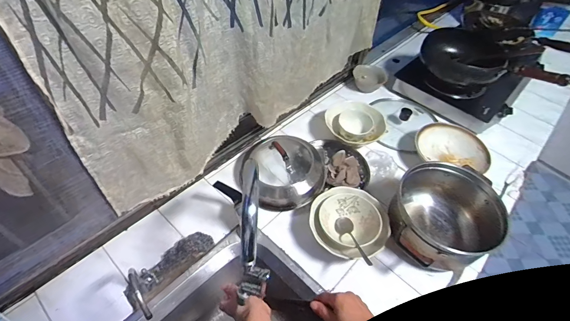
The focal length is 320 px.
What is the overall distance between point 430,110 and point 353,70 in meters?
0.31

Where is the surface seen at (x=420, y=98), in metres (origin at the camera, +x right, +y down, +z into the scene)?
(0.481, -0.221, 1.127)

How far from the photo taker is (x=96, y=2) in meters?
0.44

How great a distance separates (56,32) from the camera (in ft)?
1.42

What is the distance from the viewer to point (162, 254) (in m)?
0.75

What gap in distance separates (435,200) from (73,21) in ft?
2.90

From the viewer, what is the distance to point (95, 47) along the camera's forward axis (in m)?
0.46

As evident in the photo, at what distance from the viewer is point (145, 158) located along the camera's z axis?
677mm

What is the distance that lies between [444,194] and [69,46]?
886 millimetres

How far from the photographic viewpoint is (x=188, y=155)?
2.496ft

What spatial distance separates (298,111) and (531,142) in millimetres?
795

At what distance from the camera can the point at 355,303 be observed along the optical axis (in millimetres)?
524

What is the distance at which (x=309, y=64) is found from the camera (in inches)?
37.53

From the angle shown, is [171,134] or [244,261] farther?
[171,134]

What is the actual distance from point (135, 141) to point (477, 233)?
2.670ft

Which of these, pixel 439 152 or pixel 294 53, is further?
pixel 439 152

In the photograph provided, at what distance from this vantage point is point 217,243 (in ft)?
2.50

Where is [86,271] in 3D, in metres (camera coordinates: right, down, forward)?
(-0.441, 0.248, 0.707)

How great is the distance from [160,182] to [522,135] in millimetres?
1168

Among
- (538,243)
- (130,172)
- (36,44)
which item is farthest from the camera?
(538,243)

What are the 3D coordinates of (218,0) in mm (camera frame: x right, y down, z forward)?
(-131, -316, 626)

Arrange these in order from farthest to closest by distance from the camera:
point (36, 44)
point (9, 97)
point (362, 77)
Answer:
point (362, 77), point (9, 97), point (36, 44)

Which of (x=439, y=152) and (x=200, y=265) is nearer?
(x=200, y=265)
